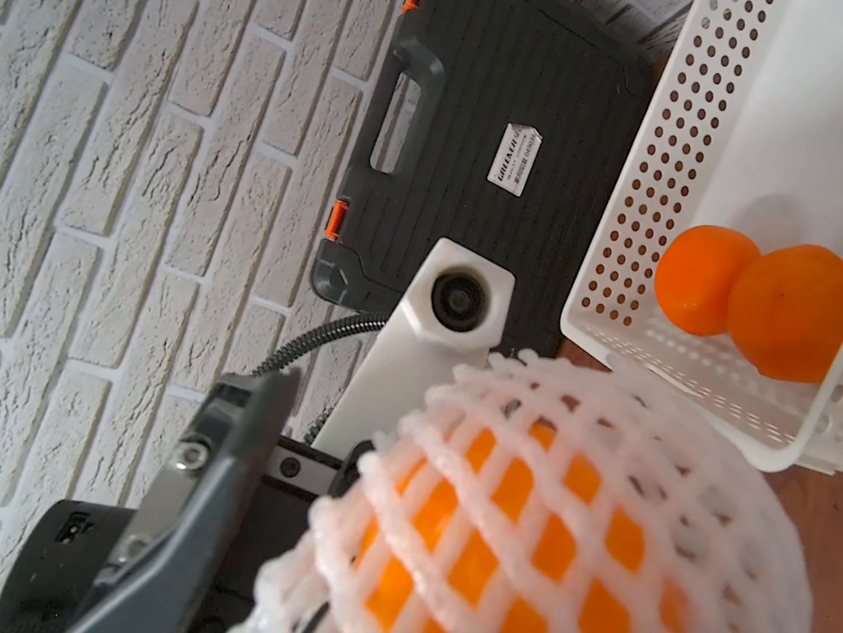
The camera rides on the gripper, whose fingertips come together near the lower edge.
Question: What distance lies between the orange seen at (707,257) and the tips of the gripper? Round it. Answer in a sentence.
Answer: Measured from the fingertips, the orange seen at (707,257) is 0.32 metres away.

